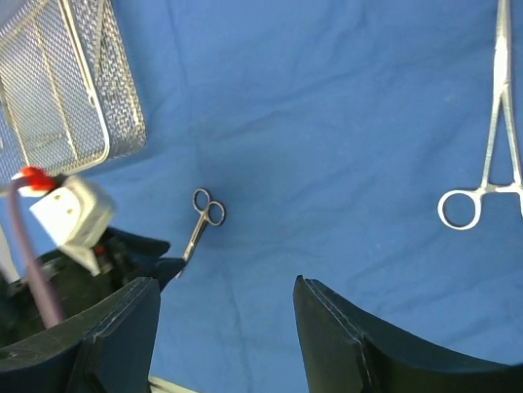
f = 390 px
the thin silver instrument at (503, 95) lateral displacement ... Right: 18.4 cm
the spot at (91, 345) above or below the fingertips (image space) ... Below
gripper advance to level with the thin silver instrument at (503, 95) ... 14.7 cm
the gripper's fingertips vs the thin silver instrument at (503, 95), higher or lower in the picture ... Lower
